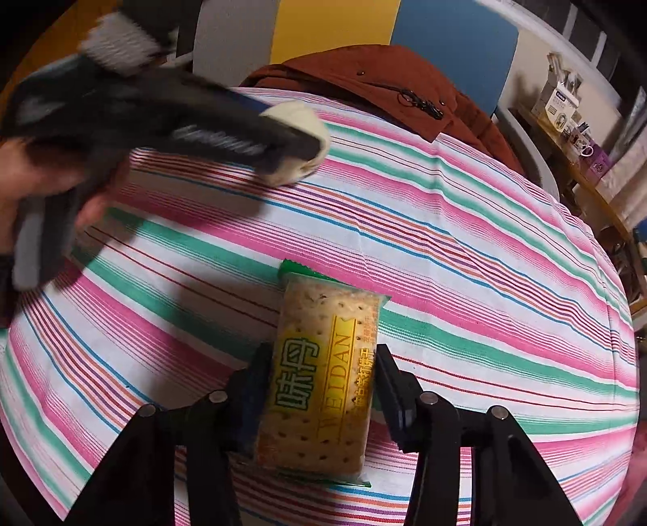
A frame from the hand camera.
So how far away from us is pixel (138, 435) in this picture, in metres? 0.050 m
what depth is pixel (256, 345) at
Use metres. 0.124 m
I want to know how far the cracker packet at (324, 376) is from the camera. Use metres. 0.103 m
